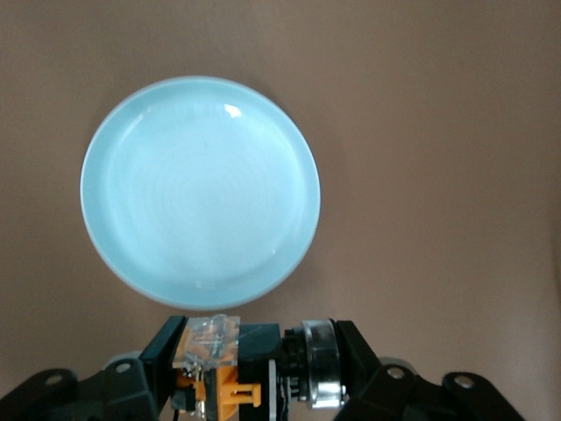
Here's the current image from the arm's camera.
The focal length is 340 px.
Prompt: Tell which is farther away: point <394, 340> or point <230, 100>.
Response: It would be point <394, 340>.

Prompt: Figure out whether point <153, 143> or point <500, 226> is nearer the camera.
Response: It's point <153, 143>.

Prompt: How far away from the viewer does point <489, 85> sit in mm?
Response: Estimated at 294 mm.

Prompt: Depth estimate for point <330, 80>, please. (in mm)
Response: Somewhere near 276 mm.

Prompt: How much distance separates the camera from point <530, 317> in mm?
Response: Close to 362 mm.

Prompt: Measure point <394, 340> to point <330, 80>, straight line. (in mm)
Response: Somewhere around 261 mm.

